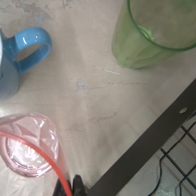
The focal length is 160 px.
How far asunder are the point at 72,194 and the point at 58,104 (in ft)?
0.489

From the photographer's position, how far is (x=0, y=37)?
0.375 ft

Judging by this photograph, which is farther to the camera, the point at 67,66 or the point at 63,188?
the point at 67,66

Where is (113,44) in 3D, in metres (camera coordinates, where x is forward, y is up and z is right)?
(0.225, 0.067, 0.019)

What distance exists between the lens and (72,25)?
0.781ft

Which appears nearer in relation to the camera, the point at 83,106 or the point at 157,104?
the point at 83,106

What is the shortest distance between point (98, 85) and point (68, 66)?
50 mm

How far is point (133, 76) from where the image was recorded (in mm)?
248

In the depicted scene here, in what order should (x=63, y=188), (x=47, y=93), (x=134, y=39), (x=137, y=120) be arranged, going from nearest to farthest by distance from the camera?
1. (x=63, y=188)
2. (x=134, y=39)
3. (x=47, y=93)
4. (x=137, y=120)

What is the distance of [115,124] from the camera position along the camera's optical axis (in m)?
0.234

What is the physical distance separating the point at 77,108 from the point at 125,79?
0.263 ft

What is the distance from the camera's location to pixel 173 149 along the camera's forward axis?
23.9 centimetres

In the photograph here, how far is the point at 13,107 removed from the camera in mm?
205

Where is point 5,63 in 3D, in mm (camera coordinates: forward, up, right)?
(121, 26, -76)

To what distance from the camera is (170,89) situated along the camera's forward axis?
10.13 inches

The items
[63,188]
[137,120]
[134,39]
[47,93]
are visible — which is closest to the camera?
[63,188]

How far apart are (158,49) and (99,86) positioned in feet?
0.311

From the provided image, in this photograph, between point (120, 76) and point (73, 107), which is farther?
point (120, 76)

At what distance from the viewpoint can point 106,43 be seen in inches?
9.69

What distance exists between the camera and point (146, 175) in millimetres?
231

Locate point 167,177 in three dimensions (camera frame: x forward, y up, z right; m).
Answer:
(0.235, -0.098, 0.088)

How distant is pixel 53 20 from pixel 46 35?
10.2cm

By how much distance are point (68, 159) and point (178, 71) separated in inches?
7.80
